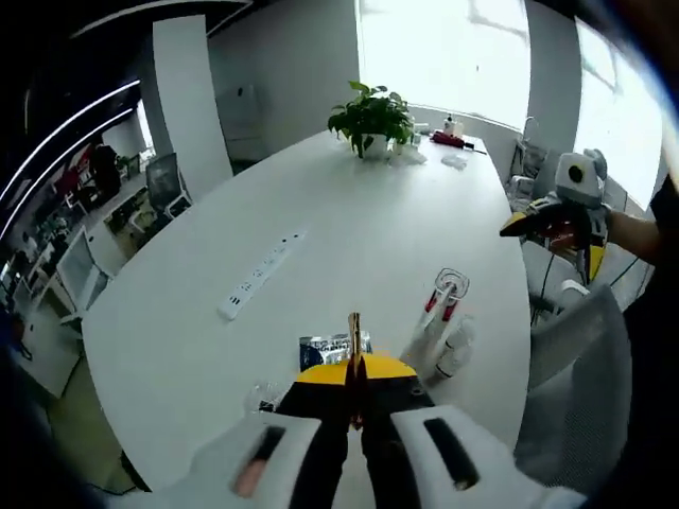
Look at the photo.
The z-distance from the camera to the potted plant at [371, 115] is seventy-nine centimetres.
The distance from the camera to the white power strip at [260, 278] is forty-seven centimetres.
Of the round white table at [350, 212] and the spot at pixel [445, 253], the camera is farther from the round white table at [350, 212].
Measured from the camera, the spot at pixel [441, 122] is one hundred eighty-two centimetres away.
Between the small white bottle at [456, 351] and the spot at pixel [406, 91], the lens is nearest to the small white bottle at [456, 351].
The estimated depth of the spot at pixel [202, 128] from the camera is one hundred ninety-six centimetres.
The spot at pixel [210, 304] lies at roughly forty-two centimetres from the camera.
